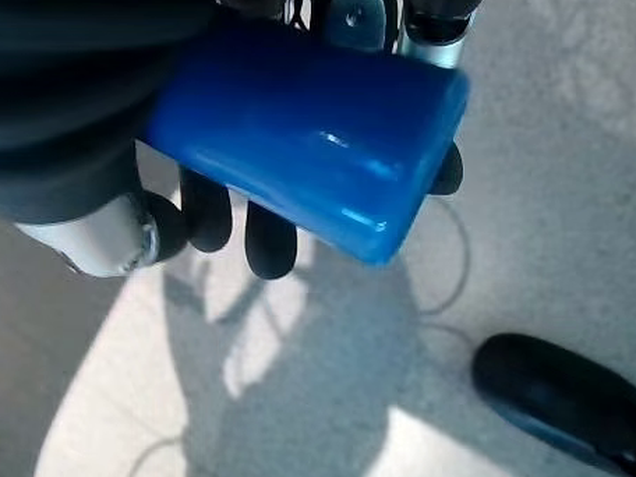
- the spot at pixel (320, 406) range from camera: 0.383 m
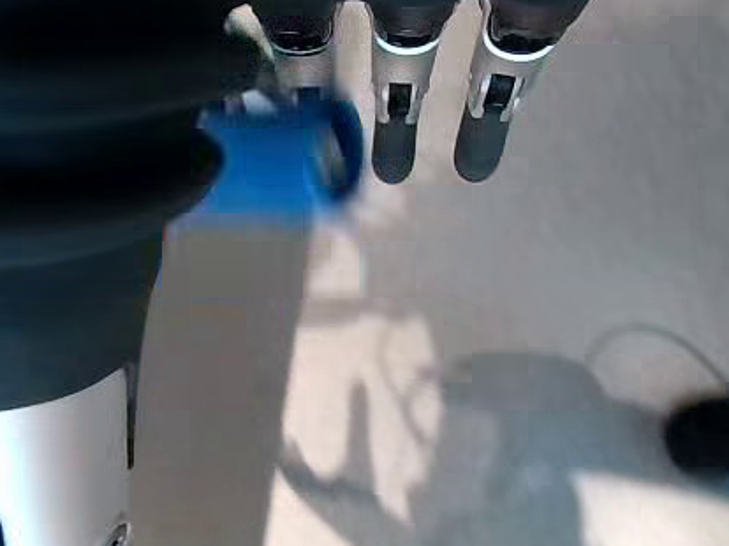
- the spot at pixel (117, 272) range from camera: 0.064 m
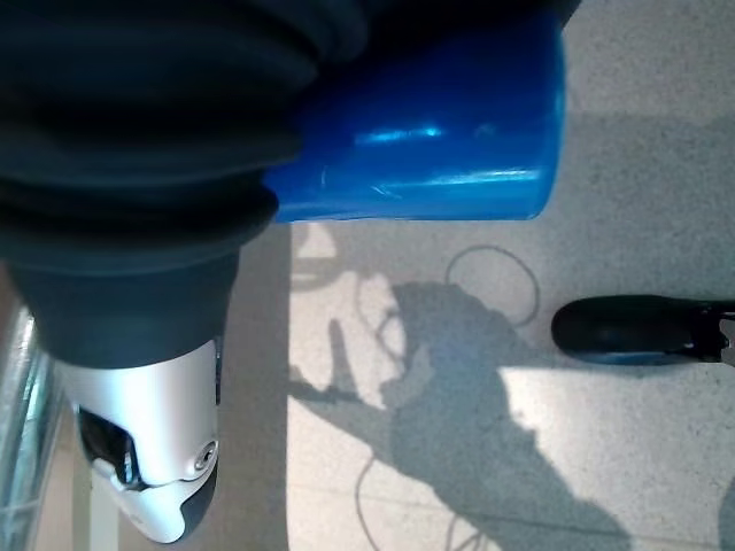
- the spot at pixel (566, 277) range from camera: 0.401 m
